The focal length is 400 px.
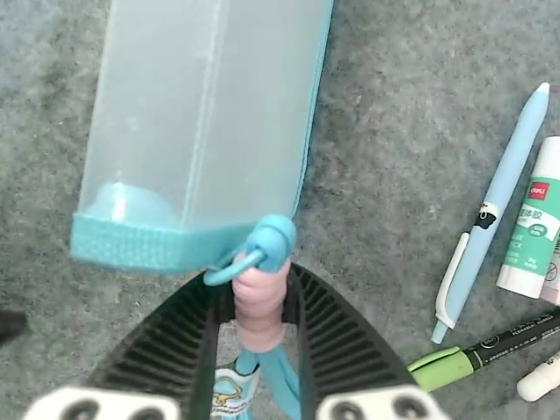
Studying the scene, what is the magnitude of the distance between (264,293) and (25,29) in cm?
18.0

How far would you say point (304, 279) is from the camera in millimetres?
126

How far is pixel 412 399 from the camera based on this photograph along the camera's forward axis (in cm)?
7.7

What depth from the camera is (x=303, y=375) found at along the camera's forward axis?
0.090 metres

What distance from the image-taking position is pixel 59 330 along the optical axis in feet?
0.651

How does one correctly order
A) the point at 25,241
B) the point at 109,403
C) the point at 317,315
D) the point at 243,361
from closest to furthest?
the point at 109,403, the point at 317,315, the point at 243,361, the point at 25,241

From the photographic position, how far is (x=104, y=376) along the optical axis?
0.082 m

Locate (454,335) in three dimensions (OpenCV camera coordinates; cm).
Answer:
(9.3, 6.7, 21.0)

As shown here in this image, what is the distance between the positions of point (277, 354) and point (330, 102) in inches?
5.07

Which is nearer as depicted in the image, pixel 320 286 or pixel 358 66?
pixel 320 286

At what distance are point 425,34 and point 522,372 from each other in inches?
7.34

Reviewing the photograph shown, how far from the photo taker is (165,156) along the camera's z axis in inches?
4.48

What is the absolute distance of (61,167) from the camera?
0.643 feet

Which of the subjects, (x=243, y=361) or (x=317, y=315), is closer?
(x=317, y=315)

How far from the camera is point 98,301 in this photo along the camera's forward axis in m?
0.199

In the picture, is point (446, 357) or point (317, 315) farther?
point (446, 357)

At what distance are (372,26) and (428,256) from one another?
4.79 inches

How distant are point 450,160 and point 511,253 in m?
0.057

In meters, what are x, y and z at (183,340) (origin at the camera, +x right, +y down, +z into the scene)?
(-0.023, 0.031, 0.094)

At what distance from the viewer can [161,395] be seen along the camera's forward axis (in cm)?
7.8

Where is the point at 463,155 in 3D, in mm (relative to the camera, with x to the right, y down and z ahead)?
(96, -28, 207)

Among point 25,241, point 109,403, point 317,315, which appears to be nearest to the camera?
point 109,403

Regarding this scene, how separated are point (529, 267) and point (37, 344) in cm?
24.8
